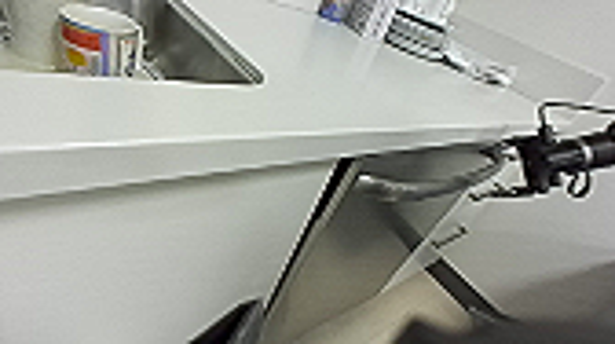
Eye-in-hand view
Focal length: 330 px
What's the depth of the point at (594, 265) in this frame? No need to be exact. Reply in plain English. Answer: Close to 1142 mm.
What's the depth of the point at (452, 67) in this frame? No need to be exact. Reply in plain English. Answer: Close to 1097 mm.
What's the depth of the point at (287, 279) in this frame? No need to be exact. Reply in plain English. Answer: Close to 634 mm.
